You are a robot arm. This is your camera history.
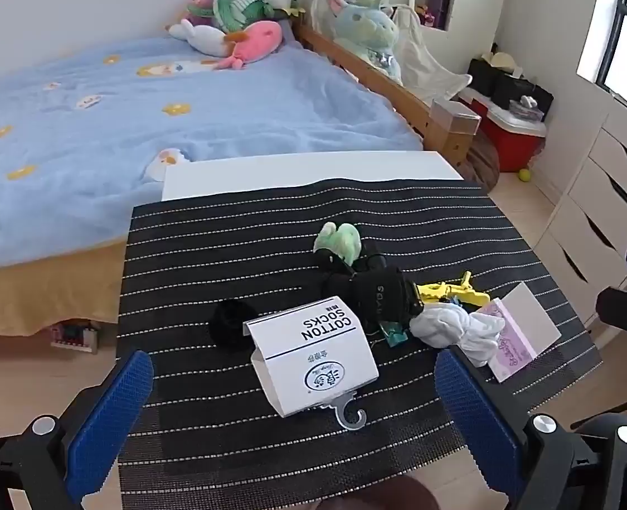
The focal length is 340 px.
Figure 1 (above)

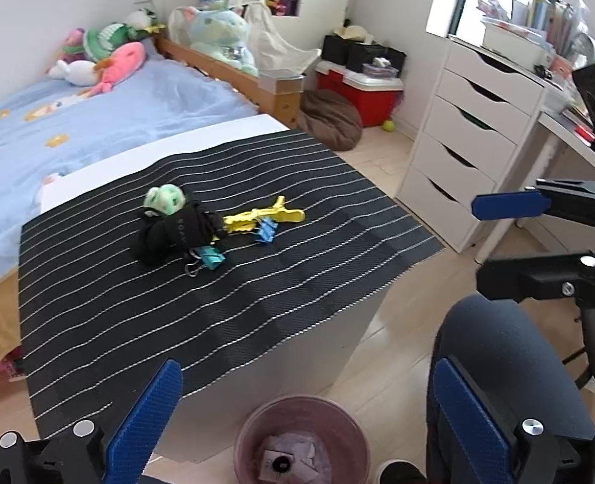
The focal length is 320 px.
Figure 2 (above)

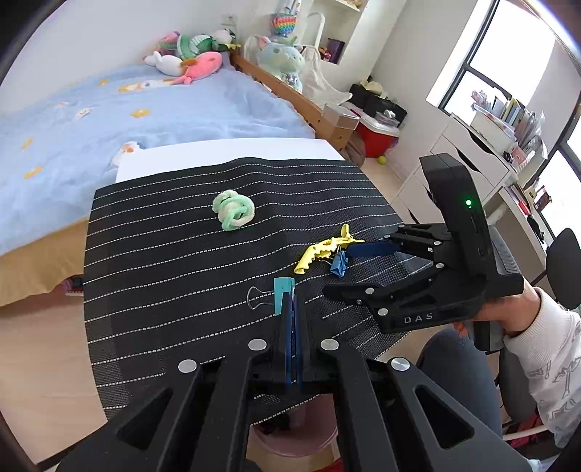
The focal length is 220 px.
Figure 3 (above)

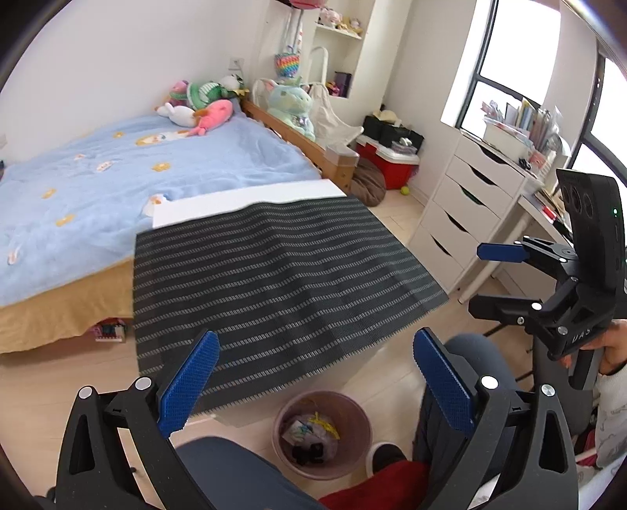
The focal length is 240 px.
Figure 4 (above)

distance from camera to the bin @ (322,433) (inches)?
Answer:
21.1
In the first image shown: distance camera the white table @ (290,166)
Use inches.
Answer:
16.1
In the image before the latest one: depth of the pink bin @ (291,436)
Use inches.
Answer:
16.2
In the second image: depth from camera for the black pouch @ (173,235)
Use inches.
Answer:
9.6
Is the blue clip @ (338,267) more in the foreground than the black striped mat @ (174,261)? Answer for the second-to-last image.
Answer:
no
